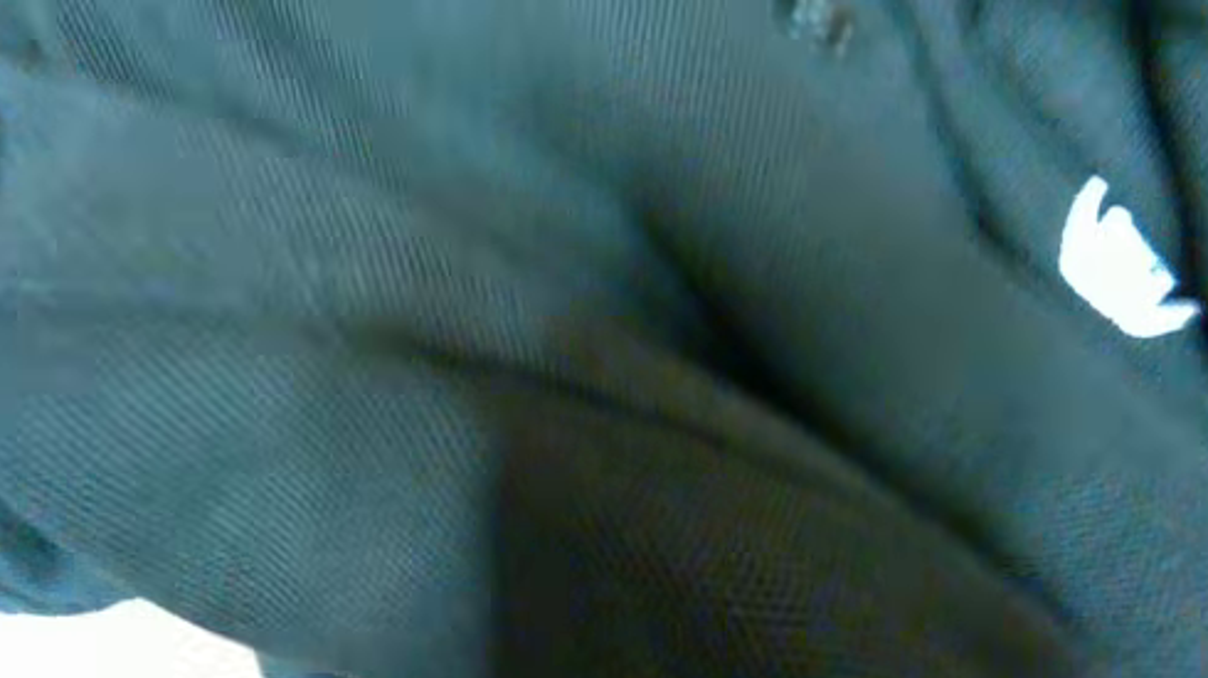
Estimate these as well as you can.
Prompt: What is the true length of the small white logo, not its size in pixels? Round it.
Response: 2cm

